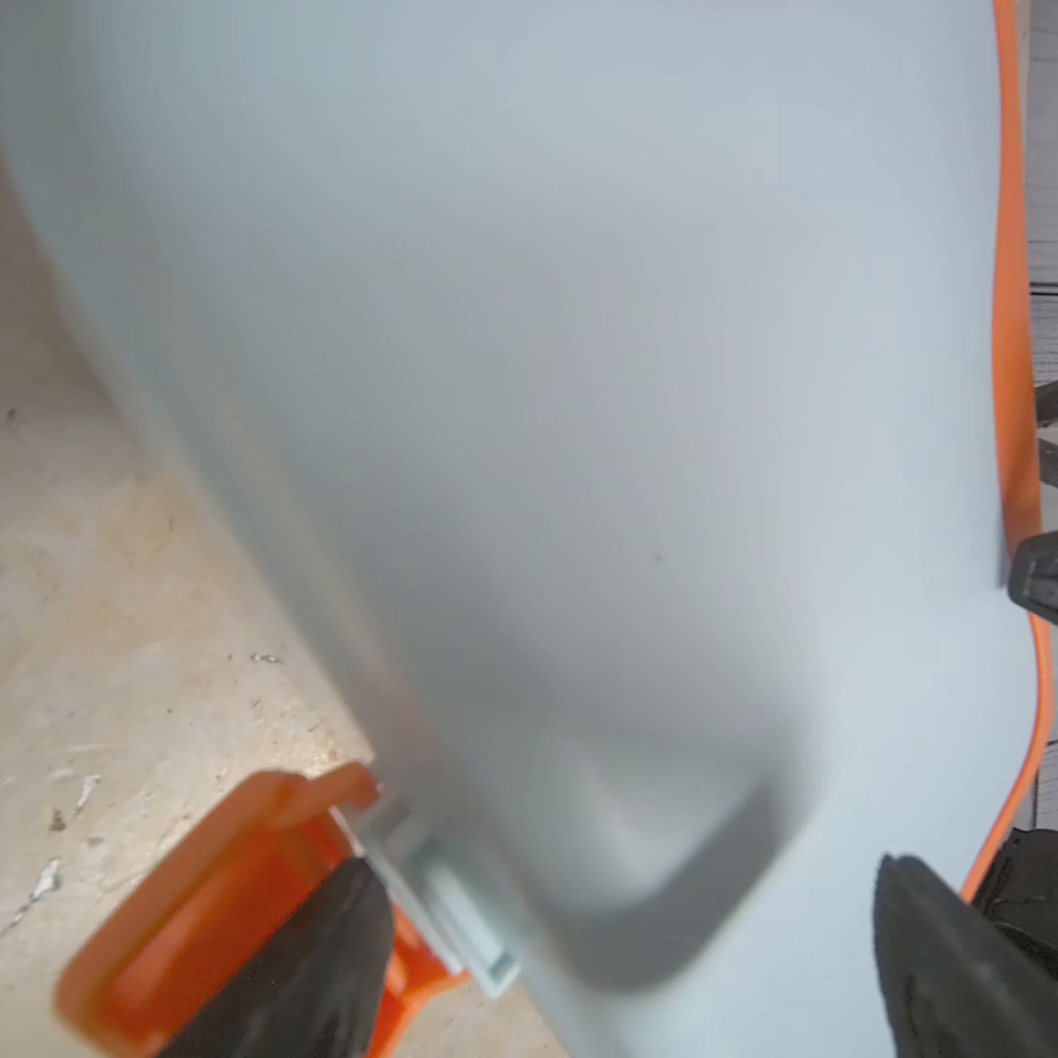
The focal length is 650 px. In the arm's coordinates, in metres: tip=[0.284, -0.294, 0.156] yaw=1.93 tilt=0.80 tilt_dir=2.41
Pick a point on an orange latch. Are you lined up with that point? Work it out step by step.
Orange latch: pixel (131, 966)
Spot straight below the gripper: (293, 627)
Gap right in the image: about -0.054 m
Gap up in the image: about -0.003 m
Image right, in the arm's axes = (cos(yaw), sin(yaw)) = (cos(1.93), sin(1.93)) = (-0.352, 0.936)
Image up, in the arm's axes = (-sin(yaw), cos(yaw)) = (-0.936, -0.352)
Move = gap right * image right + gap up * image up = -0.054 * (-0.352, 0.936) + (-0.003) * (-0.936, -0.352) = (0.022, -0.049) m
Goal = tip + move = (0.284, -0.294) + (0.022, -0.049) = (0.306, -0.343) m
Distance to move = sqrt(0.022^2 + (-0.049)^2) = 0.054 m
Lined up (within 0.02 m)? 0.054 >= 0.02, so no
